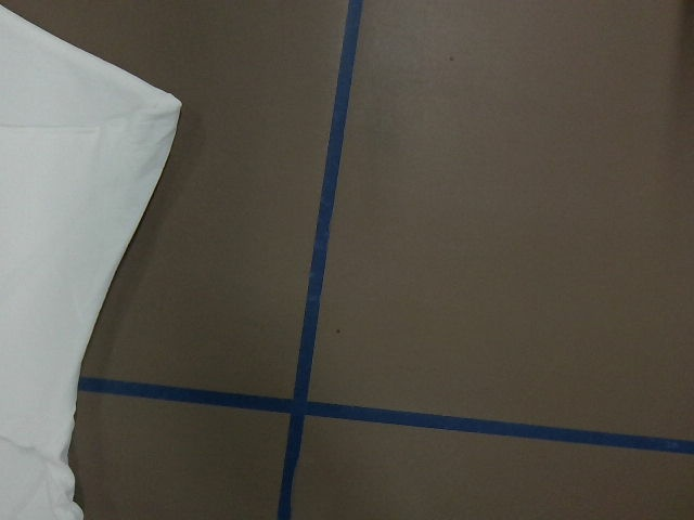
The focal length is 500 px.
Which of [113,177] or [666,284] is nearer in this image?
[113,177]

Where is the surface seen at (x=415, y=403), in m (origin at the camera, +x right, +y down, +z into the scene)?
(0.049, 0.105, 0.362)

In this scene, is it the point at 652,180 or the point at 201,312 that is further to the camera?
the point at 652,180

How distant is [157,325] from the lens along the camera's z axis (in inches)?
13.82

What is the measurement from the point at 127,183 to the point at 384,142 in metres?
0.18

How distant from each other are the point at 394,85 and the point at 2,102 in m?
0.28

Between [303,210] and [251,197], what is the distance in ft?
0.12

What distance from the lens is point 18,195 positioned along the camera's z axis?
347 mm

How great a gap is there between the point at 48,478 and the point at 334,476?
0.20m

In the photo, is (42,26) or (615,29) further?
(615,29)

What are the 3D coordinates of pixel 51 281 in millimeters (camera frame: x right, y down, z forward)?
(-205, 16, 346)

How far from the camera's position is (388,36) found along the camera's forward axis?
0.37 m

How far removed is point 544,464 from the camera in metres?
0.37

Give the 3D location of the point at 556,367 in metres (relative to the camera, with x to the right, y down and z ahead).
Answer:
(0.154, 0.081, 0.370)

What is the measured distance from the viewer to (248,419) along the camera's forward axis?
0.35 meters

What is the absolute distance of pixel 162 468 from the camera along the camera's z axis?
13.75 inches

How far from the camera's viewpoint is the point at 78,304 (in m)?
0.35

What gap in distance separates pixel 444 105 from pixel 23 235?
0.31m

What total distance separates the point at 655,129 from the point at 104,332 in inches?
16.91

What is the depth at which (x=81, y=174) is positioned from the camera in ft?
1.15

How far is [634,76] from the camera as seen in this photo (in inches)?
14.87
